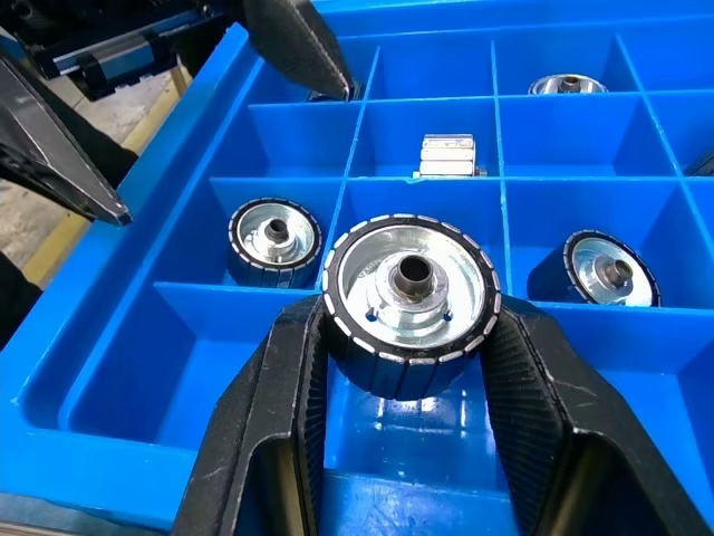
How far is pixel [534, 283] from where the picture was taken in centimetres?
14.9 centimetres
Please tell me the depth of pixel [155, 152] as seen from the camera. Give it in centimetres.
15.8 centimetres
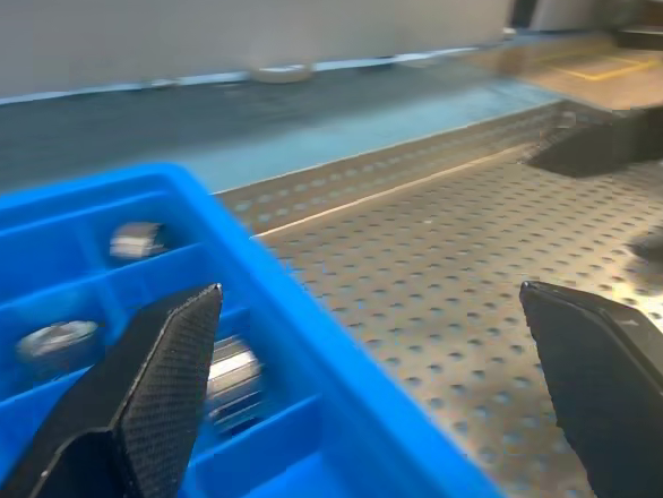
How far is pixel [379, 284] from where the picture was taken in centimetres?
27.4 centimetres
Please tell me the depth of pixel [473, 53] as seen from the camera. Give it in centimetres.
78.6 centimetres
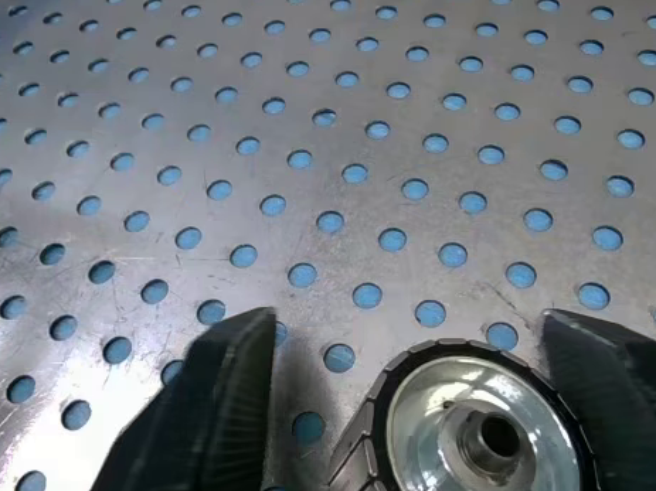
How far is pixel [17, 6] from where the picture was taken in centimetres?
19.7 centimetres
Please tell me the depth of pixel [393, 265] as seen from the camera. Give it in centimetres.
12.4 centimetres
